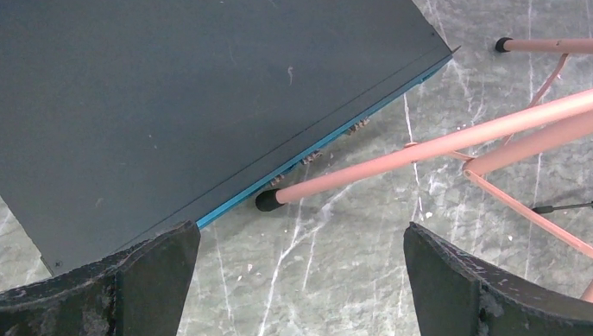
In this image, the depth of the pink stand leg at (469, 135) is roughly 25.5cm.
In this image, the depth of the spot at (415, 41) is roughly 41.8cm.
In this image, the depth of the spot at (356, 44) is roughly 39.7cm.
In this image, the depth of the spot at (449, 323) is roughly 9.6cm.
In this image, the depth of the spot at (540, 28) is roughly 53.9cm.
In this image, the depth of the spot at (585, 1) is roughly 58.2cm.
Looking through the camera, the spot at (482, 90) is about 47.9cm away.
The depth of the spot at (437, 287) is 10.5cm.
